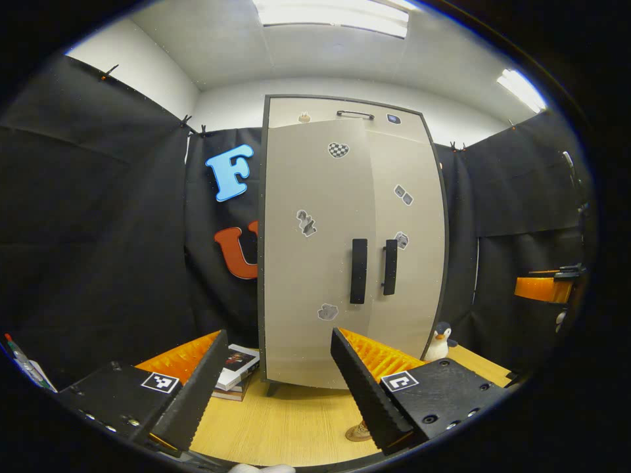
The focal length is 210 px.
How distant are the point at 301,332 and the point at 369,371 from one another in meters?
0.400

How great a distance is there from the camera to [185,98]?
111.4 cm

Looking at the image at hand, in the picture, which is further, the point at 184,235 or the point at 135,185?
the point at 184,235

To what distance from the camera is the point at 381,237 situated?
441 millimetres

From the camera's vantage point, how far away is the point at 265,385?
571 millimetres

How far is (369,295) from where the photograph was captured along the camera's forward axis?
1.293 feet

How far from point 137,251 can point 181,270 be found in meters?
0.316

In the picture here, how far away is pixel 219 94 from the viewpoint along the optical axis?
1315 millimetres

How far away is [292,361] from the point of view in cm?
45.2

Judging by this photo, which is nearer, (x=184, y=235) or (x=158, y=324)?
(x=158, y=324)

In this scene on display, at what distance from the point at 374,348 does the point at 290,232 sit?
1.173 ft

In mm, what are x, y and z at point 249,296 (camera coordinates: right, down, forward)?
(-354, 375, 1080)

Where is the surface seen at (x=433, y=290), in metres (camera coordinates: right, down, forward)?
(0.332, 0.162, 0.505)

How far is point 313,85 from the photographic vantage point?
140.3 cm

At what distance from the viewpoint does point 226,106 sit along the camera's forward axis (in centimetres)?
132.8

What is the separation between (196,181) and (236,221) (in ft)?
1.118

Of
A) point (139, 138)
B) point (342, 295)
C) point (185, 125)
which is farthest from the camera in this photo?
point (185, 125)
